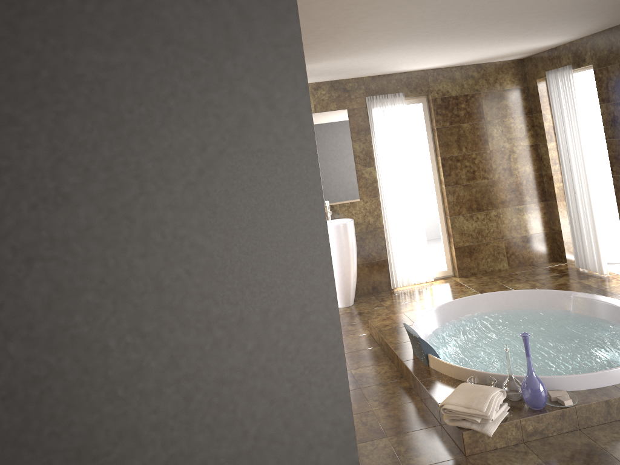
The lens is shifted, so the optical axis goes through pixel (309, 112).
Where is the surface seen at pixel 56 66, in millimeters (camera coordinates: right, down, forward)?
(-1008, -182, 2082)

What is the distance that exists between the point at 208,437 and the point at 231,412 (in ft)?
0.40

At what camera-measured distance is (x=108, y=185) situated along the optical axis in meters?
2.07

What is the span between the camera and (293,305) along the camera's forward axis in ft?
6.98

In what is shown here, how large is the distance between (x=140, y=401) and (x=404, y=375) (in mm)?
2350

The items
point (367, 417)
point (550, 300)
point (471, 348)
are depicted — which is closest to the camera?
point (367, 417)

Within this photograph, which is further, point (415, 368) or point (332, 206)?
point (332, 206)

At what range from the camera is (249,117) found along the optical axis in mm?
2171

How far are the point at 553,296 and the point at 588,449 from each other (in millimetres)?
2025

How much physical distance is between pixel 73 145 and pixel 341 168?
4244 millimetres

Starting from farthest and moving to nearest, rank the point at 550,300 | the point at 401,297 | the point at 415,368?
the point at 401,297, the point at 550,300, the point at 415,368

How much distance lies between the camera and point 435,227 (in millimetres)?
8823

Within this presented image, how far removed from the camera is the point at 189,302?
2.07 metres

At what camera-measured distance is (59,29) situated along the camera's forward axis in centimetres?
210

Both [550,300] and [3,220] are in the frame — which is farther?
[550,300]

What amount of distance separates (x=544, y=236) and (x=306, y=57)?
157 inches

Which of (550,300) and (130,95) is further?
(550,300)

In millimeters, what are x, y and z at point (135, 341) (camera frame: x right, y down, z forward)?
(-678, 891, 2030)

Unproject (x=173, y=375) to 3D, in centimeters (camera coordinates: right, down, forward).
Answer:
(-53, 102, 204)

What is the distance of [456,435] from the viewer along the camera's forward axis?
2888 mm

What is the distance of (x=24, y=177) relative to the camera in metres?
2.03

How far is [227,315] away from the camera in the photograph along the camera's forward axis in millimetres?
2088

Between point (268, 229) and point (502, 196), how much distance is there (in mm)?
4906
